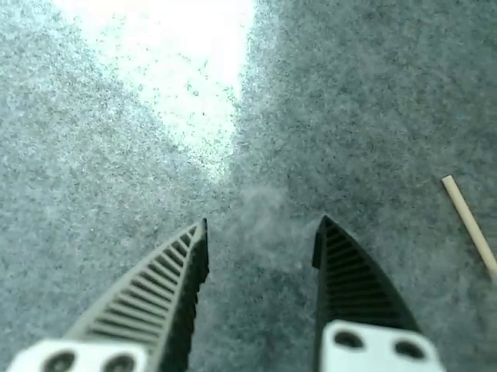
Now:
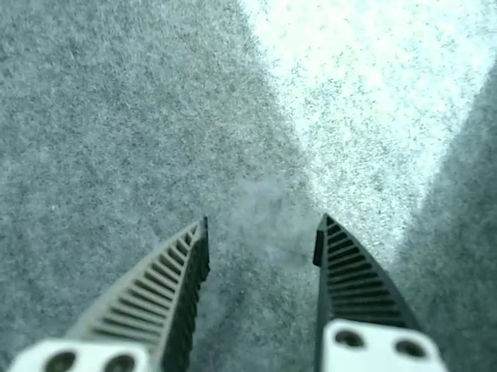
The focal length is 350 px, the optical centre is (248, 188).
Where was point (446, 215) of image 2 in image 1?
[265, 95]
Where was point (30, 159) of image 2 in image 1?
out of view
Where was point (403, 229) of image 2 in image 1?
[231, 121]
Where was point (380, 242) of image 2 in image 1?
[215, 139]
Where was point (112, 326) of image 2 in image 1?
on the gripper
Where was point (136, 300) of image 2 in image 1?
on the gripper
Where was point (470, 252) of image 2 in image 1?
[302, 119]
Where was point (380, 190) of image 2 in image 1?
[195, 94]
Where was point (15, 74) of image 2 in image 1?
out of view
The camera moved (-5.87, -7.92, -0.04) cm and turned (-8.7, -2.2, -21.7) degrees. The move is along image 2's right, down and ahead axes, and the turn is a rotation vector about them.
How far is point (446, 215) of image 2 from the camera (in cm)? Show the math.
Match in image 1: (265, 95)
Lens distortion: small
Corrected for the turn = (265, 95) rotated by (8.7, 2.2, 21.7) degrees = (325, 53)
Parallax in y = 53 − 215 = -162 px
Pixels from centre = 53 − 188 = -135 px
Depth = (focal length × move down − pixels from centre × move ahead) ÷ parallax = (350 × (-7.92) − (-135) × (-0.04)) ÷ (-162) = (-2772 − 5.4) ÷ (-162) = -2777.4 ÷ (-162) = 17.1 cm
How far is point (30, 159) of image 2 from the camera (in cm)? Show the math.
Match in image 1: out of view, so can't triangulate
Depth by eye ≈ 15.5 cm
